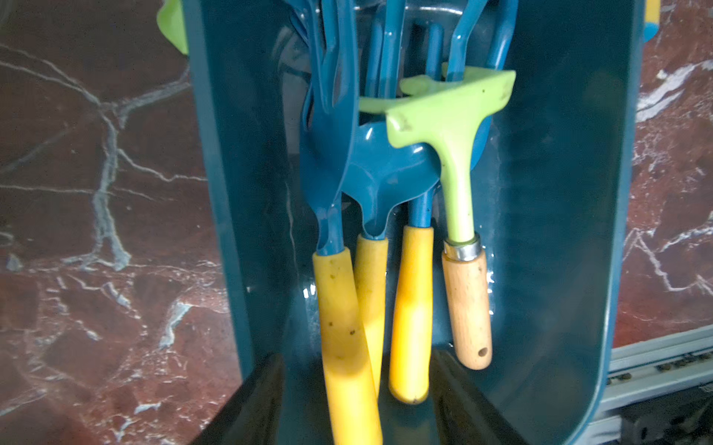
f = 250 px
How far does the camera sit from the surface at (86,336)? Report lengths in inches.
5.7 inches.
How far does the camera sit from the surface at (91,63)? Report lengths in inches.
5.0 inches.
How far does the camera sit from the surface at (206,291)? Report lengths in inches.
6.0 inches.
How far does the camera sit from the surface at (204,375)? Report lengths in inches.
6.3 inches.
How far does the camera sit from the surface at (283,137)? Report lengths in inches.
5.5 inches.
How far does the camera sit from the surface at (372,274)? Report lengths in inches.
5.2 inches.
